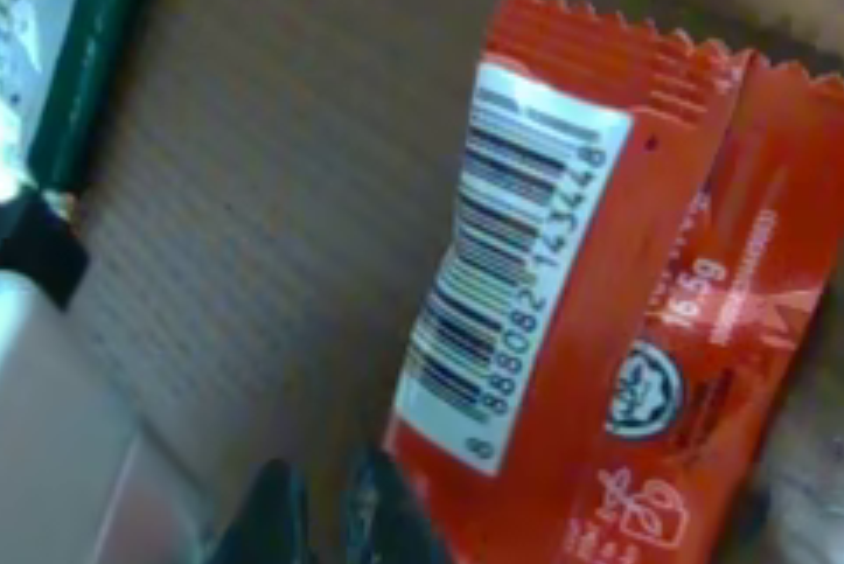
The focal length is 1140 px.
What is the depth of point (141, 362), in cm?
15.9
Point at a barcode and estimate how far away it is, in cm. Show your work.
Position in the image: (541, 134)
Opposite edges: (426, 437), (556, 93)
Span in the image = sqrt((556 - 426)^2 + (437 - 93)^2) = 368 px
Real span ≈ 3.5 cm
Depth = focal length * real span / span in the image = 1140 * 3.5 / 368 = 10.8 cm
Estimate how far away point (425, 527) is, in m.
0.078
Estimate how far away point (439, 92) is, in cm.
11.8
